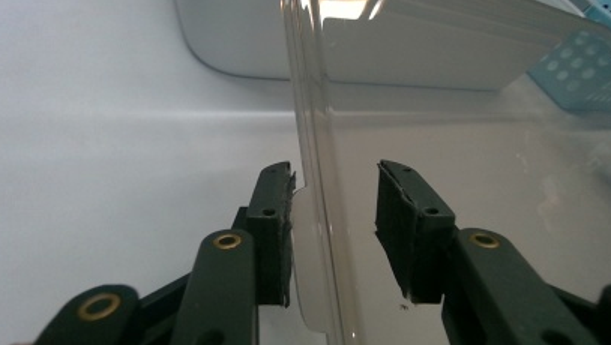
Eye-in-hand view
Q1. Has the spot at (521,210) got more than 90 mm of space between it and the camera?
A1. yes

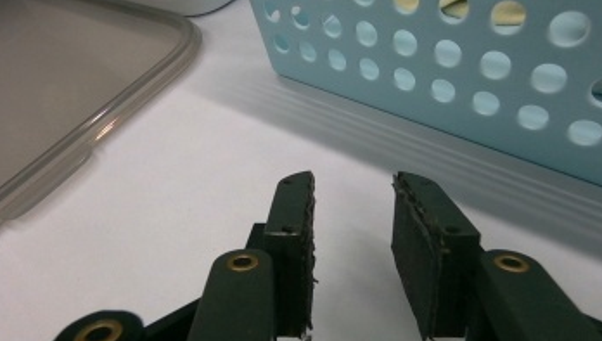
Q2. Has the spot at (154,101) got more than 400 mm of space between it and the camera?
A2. no

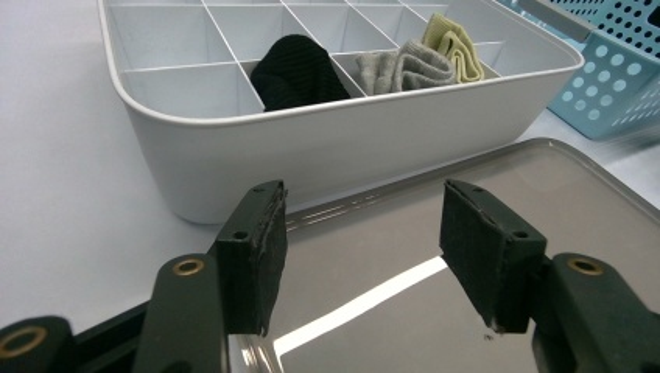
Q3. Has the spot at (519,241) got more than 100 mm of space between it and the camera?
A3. no

